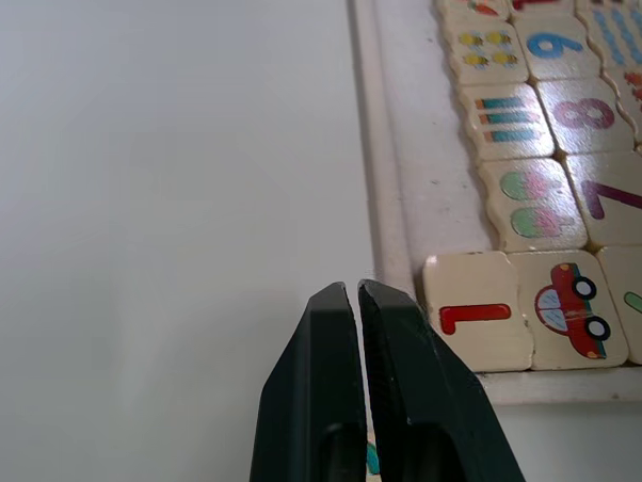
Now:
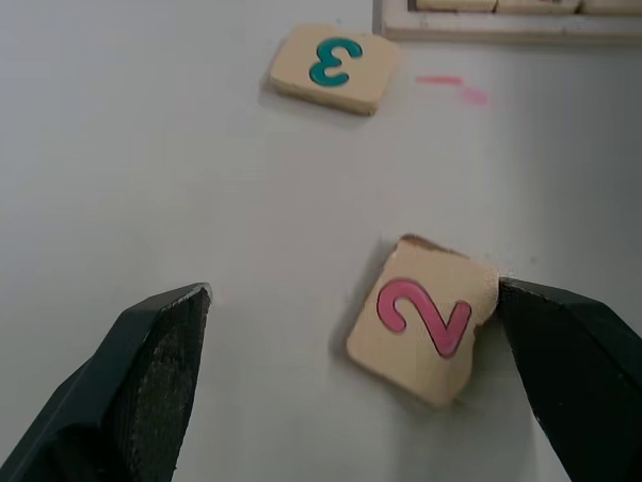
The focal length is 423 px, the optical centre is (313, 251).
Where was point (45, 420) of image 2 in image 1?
on the gripper
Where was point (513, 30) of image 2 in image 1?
[555, 400]
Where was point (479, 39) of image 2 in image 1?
[516, 410]
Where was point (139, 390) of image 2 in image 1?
on the gripper
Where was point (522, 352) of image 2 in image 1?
on the gripper
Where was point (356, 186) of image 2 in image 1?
out of view
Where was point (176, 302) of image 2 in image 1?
on the gripper
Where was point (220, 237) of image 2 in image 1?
out of view
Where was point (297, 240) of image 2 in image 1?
out of view
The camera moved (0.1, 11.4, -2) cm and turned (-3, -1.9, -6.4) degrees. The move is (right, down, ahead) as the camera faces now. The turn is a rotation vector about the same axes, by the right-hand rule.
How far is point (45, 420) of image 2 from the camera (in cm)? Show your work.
In image 1: it moves with the camera, so can't triangulate
Depth by eye ≈ 5.5 cm
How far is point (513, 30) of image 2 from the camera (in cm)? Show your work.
In image 1: (555, 400)
Lens distortion: small
Without the rotation = (555, 400) rotated by (3, 1.9, 6.4) degrees = (552, 405)
Shift in y = 405 − 30 = 375 px
Pixels from centre = 405 − 251 = 154 px
Depth = (focal length × move down − pixels from centre × move ahead) / shift = (423 × 11.4 − 154 × (-2)) / 375 = (4822.2 − (-308)) / 375 = 5130.2 / 375 = 13.7 cm
